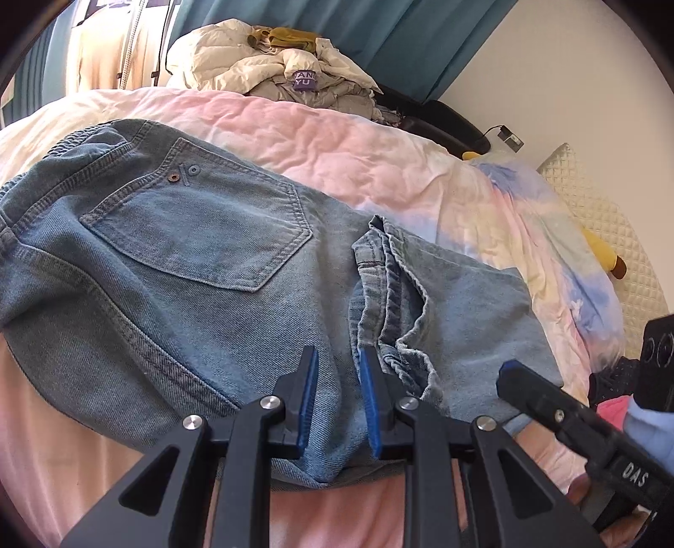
Quick one: depth of pixel x=167, y=352? No need to be exact. 10 cm
i need the depth for the hems located at x=392, y=291
No need to be exact. 21 cm
Does the gap between the lens and pixel x=295, y=377 exceed 4 cm? (Y/N) Y
Please estimate how far pixel x=467, y=266 lies from the hems located at x=392, y=291. No need to be exact. 16 cm
